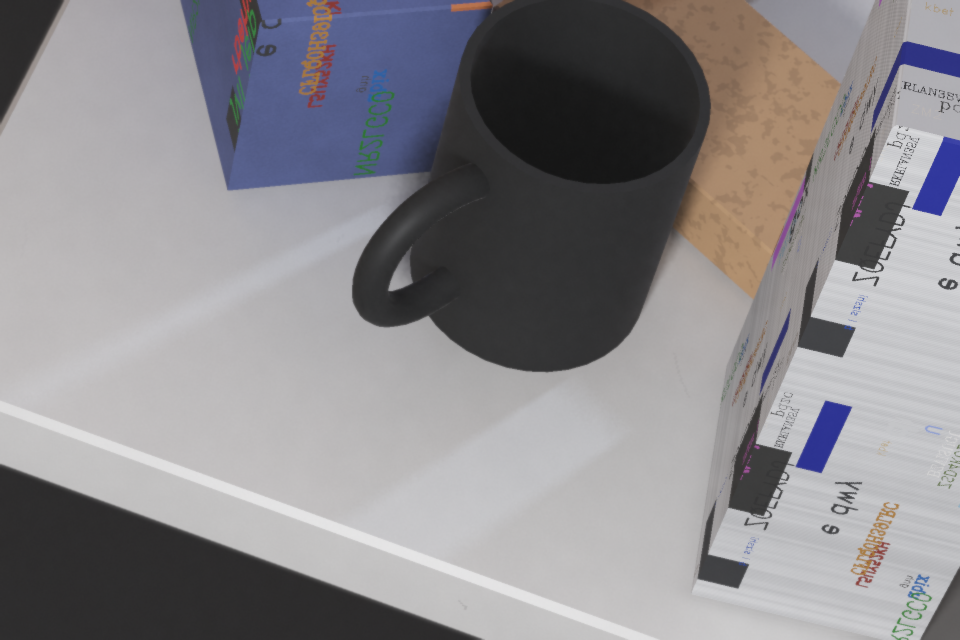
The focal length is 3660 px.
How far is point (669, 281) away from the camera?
1.049 metres

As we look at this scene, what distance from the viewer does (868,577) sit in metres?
0.968

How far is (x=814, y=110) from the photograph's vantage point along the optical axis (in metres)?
1.062

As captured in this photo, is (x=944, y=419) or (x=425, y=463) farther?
(x=425, y=463)

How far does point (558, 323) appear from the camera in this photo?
1.004m

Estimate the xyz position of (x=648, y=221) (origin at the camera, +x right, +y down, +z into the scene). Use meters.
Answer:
(0.045, -0.026, 0.976)

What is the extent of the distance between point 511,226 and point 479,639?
0.821m

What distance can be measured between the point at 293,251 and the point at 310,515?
0.087 meters

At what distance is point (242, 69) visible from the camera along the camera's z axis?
1.004 meters

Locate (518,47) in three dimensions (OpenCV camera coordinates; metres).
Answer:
(0.011, -0.075, 1.002)

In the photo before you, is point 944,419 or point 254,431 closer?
point 944,419

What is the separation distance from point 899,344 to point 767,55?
0.206 m

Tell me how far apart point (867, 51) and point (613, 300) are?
0.138 m

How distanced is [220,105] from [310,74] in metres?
0.044

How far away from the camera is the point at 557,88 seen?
40.28 inches

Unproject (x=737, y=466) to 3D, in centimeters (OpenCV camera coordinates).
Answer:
(6.7, 3.8, 95.3)

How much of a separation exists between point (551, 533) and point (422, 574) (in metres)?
0.037

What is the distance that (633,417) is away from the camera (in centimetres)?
102.0

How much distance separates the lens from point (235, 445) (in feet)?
3.255

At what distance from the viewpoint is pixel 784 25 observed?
111.1 cm
